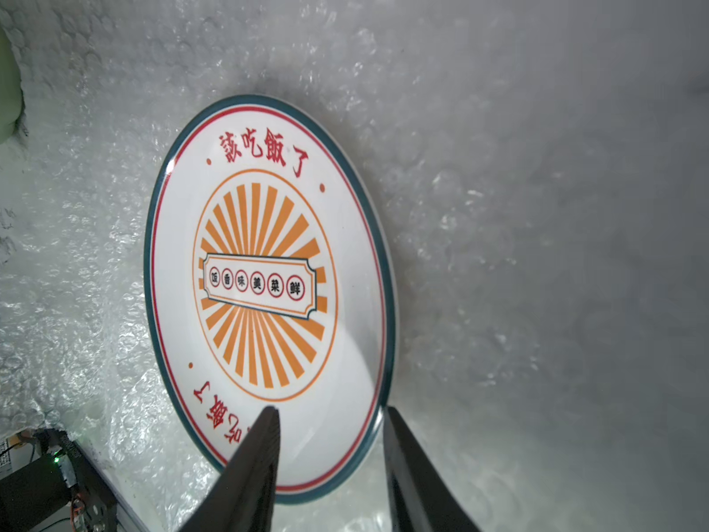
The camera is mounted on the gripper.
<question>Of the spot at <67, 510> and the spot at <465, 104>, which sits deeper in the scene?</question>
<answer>Farther: the spot at <67, 510></answer>
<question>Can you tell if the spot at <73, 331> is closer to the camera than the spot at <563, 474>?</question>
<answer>No</answer>
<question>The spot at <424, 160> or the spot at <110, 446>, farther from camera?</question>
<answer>Looks like the spot at <110, 446>.</answer>
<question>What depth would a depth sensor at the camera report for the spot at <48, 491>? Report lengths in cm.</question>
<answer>33.0 centimetres or so.</answer>
